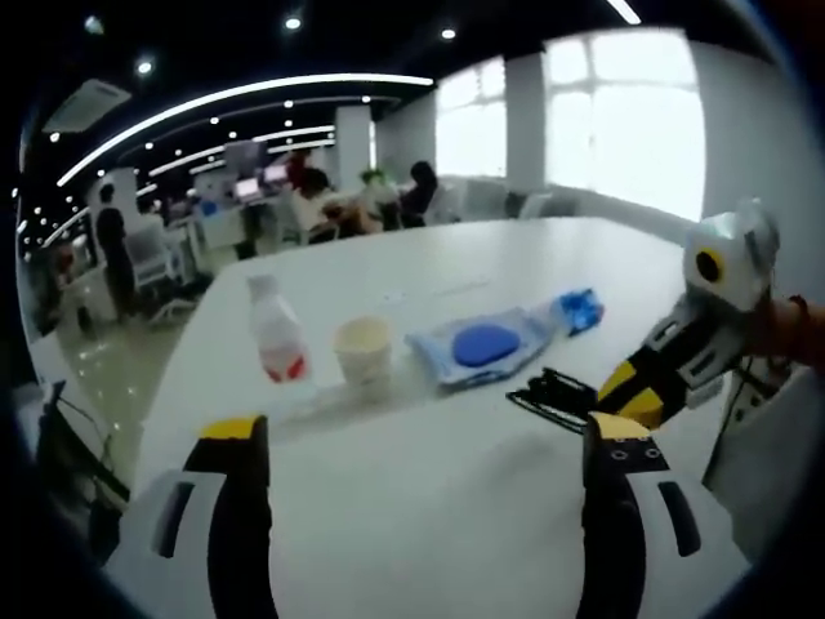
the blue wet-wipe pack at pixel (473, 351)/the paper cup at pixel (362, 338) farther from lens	blue wet-wipe pack
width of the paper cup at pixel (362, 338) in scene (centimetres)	5.6
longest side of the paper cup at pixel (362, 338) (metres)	0.088
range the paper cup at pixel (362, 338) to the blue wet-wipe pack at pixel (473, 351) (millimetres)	157
